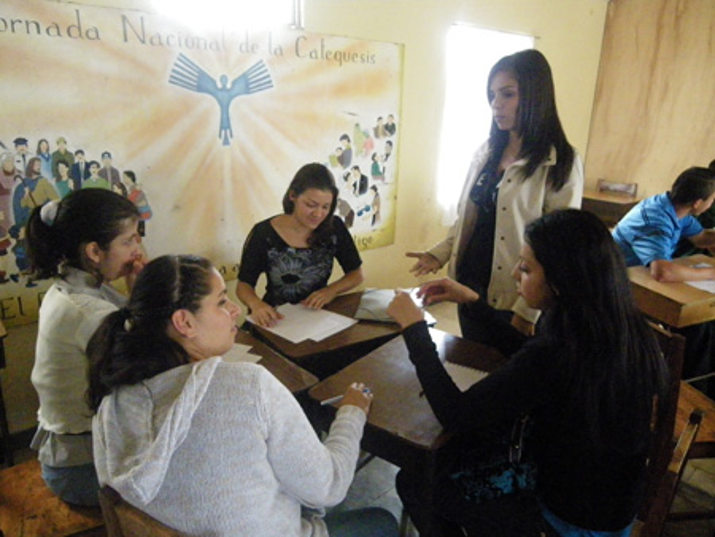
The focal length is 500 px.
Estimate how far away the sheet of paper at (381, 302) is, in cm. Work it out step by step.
Endpoints: (354, 315), (435, 319)
True size ≈ 30.6 cm
Size in the image = √((435 - 354)² + (319 - 315)²) = 81 px
Depth = focal length · true size / size in the image = 500 · 30.6 / 81 = 188.9 cm
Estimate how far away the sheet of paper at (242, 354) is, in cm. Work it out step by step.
Endpoints: (223, 355), (261, 358)
True size ≈ 11.7 cm
Size in the image = √((261 - 223)² + (358 - 355)²) = 38 px
Depth = focal length · true size / size in the image = 500 · 11.7 / 38 = 153.9 cm
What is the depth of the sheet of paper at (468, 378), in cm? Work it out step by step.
Endpoints: (444, 362), (488, 374)
True size ≈ 13.0 cm
Size in the image = √((488 - 444)² + (374 - 362)²) = 46 px
Depth = focal length · true size / size in the image = 500 · 13.0 / 46 = 141.3 cm
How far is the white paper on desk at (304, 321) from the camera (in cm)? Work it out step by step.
Endpoints: (277, 307), (355, 323)
True size ≈ 29.1 cm
Size in the image = √((355 - 277)² + (323 - 307)²) = 80 px
Depth = focal length · true size / size in the image = 500 · 29.1 / 80 = 181.9 cm
